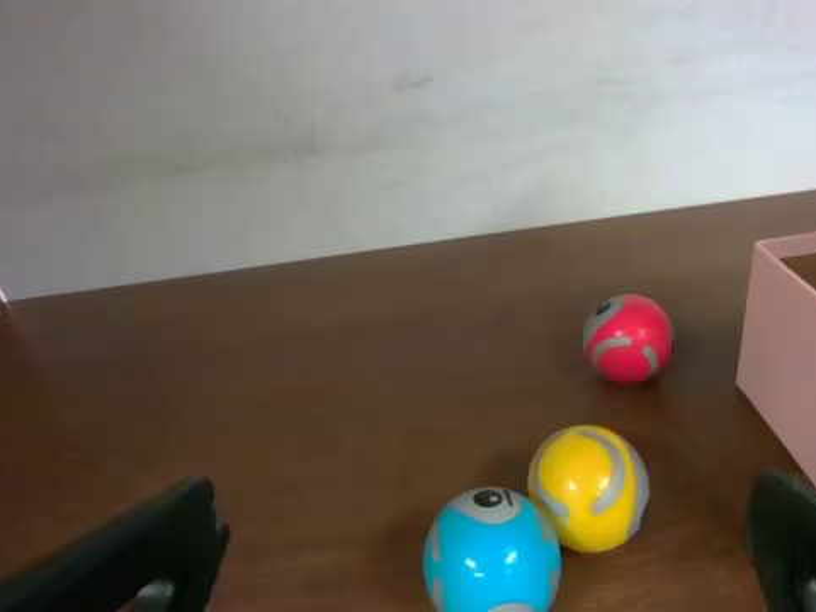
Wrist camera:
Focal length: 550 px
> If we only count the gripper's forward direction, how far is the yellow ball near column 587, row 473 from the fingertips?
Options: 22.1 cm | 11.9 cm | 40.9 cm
11.9 cm
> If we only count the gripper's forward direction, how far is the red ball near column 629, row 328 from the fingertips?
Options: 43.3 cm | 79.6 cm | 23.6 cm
23.6 cm
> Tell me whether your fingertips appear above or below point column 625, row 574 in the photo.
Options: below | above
above
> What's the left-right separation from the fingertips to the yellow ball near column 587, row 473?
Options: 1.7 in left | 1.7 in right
1.7 in right
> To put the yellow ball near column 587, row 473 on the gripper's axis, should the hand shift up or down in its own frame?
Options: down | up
down
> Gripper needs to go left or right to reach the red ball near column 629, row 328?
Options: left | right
right
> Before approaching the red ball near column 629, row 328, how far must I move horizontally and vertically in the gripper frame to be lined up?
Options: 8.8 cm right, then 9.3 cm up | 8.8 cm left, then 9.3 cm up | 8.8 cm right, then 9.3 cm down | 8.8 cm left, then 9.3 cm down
8.8 cm right, then 9.3 cm down
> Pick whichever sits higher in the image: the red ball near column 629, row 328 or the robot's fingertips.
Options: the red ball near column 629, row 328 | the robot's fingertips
the red ball near column 629, row 328
